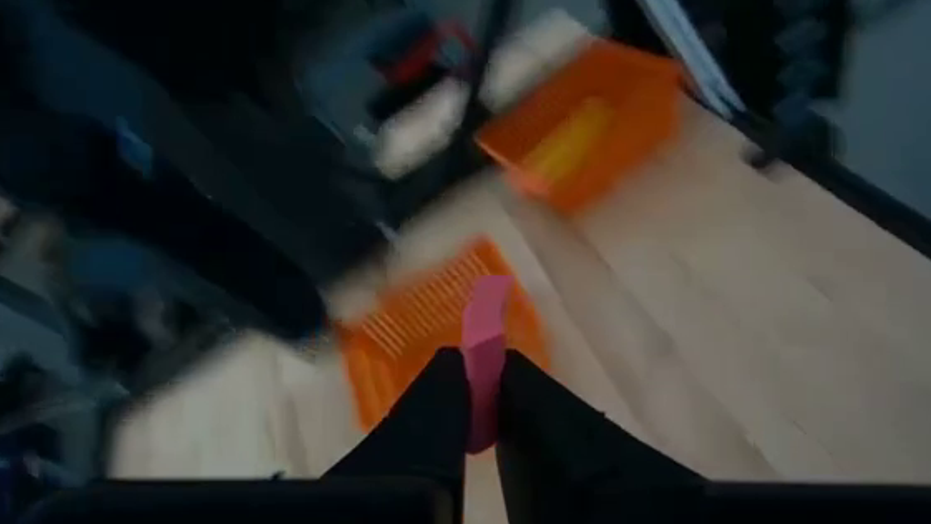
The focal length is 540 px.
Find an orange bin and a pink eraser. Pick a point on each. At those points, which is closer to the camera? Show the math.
Orange bin: at (570, 166), depth ≈ 45.6 cm
Pink eraser: at (485, 314), depth ≈ 10.1 cm
Compare the depths: 10.1 < 45.6
Closer to the camera: pink eraser
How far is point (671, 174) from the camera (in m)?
0.453
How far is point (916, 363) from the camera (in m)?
0.298
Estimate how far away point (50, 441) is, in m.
2.237
